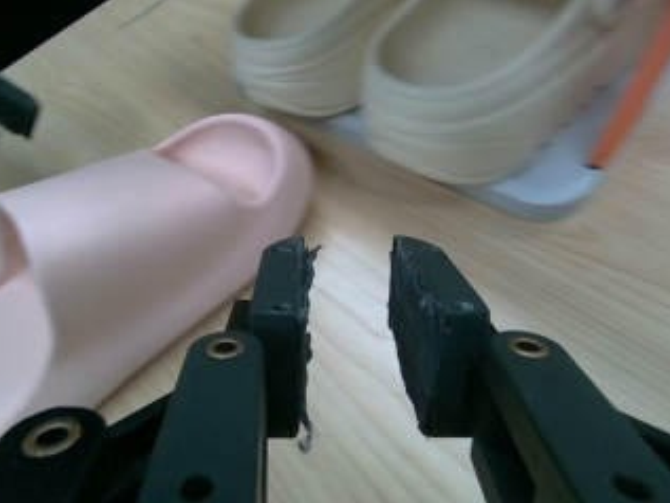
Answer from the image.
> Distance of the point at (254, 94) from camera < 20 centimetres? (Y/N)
N
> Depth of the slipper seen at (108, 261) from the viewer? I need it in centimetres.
17.9 centimetres from the camera.
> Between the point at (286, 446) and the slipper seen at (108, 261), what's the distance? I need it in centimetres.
It's about 10.3 centimetres.
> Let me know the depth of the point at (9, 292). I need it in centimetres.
Maybe 22.3 centimetres.
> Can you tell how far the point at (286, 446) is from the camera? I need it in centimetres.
It's about 18.3 centimetres away.
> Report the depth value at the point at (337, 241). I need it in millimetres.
I'd say 233 millimetres.
